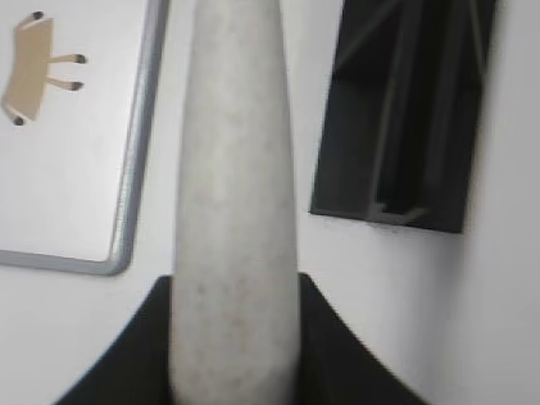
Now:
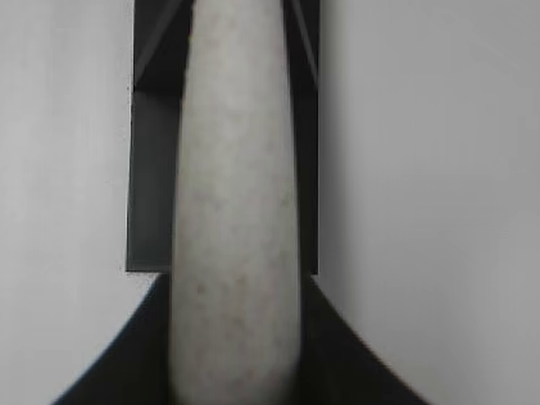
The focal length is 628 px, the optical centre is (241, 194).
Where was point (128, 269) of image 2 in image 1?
[312, 211]
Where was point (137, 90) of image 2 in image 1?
[336, 78]
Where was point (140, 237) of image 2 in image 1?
[324, 189]
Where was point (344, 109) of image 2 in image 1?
[504, 105]
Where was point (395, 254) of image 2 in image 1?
[535, 229]
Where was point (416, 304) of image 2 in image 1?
out of view
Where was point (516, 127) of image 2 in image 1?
out of view
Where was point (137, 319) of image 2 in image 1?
on the gripper
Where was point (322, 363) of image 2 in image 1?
on the gripper
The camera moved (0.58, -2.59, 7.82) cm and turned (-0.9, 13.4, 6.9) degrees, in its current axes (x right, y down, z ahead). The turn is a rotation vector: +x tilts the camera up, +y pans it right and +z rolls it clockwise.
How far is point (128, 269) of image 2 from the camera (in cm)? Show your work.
Match in image 1: (312, 211)
Lens distortion: small
Without the rotation = (312, 211) rotated by (0.9, -13.4, -6.9) degrees = (166, 201)
Disparity in y = 201 − 269 = -68 px
Pixels from centre = 201 − 194 = 7 px
Depth = (focal length × move down − pixels from centre × move ahead) / disparity = (628 × (-2.59) − 7 × 7.82) / (-68) = (-1626.52 − 54.74) / (-68) = -1681.26 / (-68) = 24.7 cm
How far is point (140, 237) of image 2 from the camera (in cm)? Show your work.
Match in image 1: (324, 189)
Lens distortion: small
Without the rotation = (324, 189) rotated by (0.9, -13.4, -6.9) degrees = (175, 178)
Disparity in y = 178 − 237 = -59 px
Pixels from centre = 178 − 194 = -16 px
Depth = (focal length × move down − pixels from centre × move ahead) / disparity = (628 × (-2.59) − (-16) × 7.82) / (-59) = (-1626.52 − (-125.12)) / (-59) = -1501.4 / (-59) = 25.4 cm
